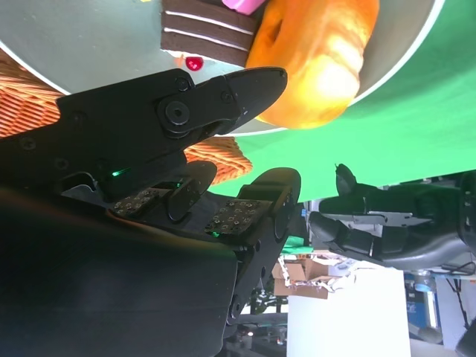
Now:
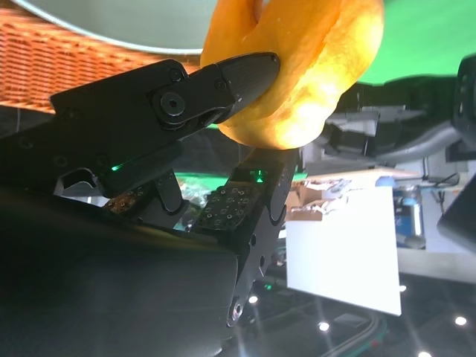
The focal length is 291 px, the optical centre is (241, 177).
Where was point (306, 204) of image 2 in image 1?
[311, 279]
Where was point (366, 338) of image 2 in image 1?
out of view
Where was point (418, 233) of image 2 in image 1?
[433, 326]
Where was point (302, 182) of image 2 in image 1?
[308, 255]
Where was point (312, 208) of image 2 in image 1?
[317, 284]
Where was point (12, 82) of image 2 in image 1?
hidden
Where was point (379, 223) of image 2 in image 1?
[389, 309]
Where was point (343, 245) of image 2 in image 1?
[349, 330]
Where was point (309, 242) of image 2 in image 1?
[313, 321]
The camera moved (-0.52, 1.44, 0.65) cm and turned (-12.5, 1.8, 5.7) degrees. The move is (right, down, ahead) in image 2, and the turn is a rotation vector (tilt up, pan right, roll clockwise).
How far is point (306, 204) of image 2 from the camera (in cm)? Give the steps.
Same point in image 1: (311, 279)
Lens distortion: small
With the camera's turn undone = (311, 279) rotated by (12.5, -1.8, -5.7) degrees = (305, 205)
Shift in x = 305 - 306 = -1 px, too small to triangulate
Estimated depth ≈ 229.3 cm
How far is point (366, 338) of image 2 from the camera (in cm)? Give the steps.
Same point in image 1: out of view, so can't triangulate
Estimated depth ≈ 358.0 cm
